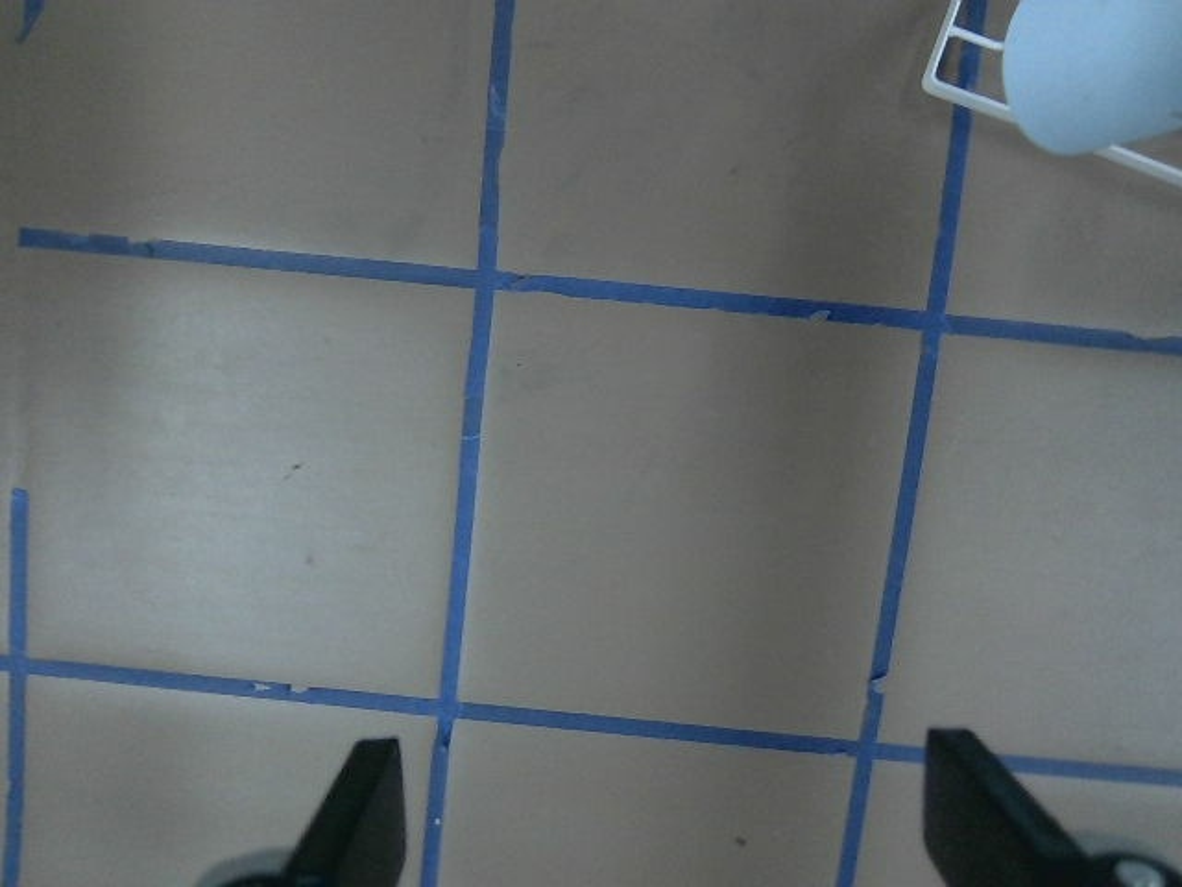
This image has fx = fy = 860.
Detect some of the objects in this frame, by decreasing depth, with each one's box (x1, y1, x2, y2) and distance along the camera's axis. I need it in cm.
white wire dish rack: [922, 0, 1182, 188], 43.5 cm
light blue cup: [1003, 0, 1182, 155], 32.4 cm

